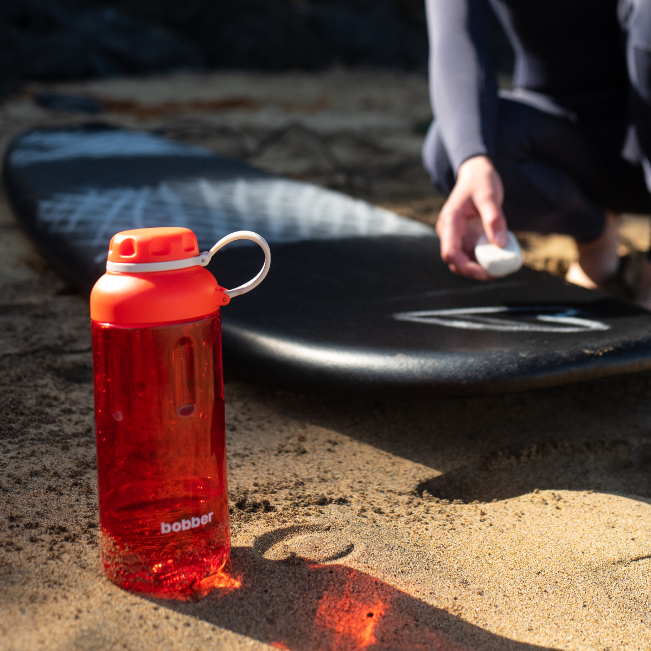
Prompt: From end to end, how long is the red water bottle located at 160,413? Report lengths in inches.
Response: Probably 9.0 inches.

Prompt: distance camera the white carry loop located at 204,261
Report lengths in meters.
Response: Depth: 0.660 meters.

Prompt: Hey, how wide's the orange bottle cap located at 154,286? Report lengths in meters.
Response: About 0.072 meters across.

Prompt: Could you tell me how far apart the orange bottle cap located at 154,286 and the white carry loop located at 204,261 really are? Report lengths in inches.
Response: It comes to 1.5 inches.

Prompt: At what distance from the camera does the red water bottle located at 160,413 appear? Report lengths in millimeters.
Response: Close to 671 millimeters.

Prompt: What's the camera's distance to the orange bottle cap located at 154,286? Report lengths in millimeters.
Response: Depth: 637 millimeters.

